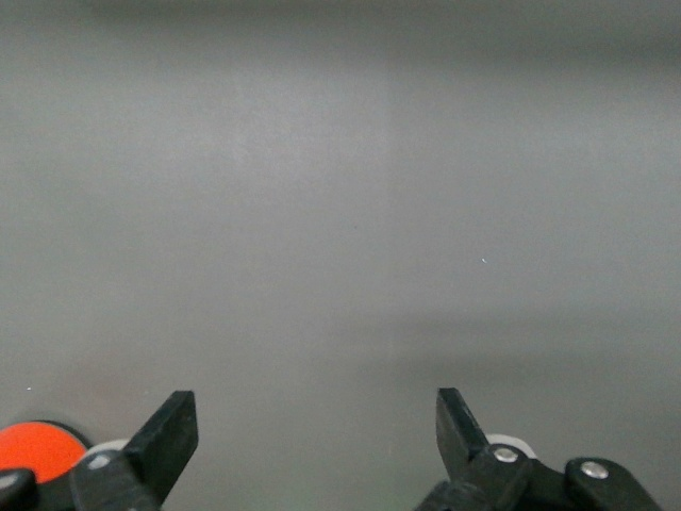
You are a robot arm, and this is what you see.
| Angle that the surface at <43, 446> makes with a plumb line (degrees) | 77 degrees |
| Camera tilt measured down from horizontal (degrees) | 83 degrees |
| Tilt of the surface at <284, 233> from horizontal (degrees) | 0 degrees |
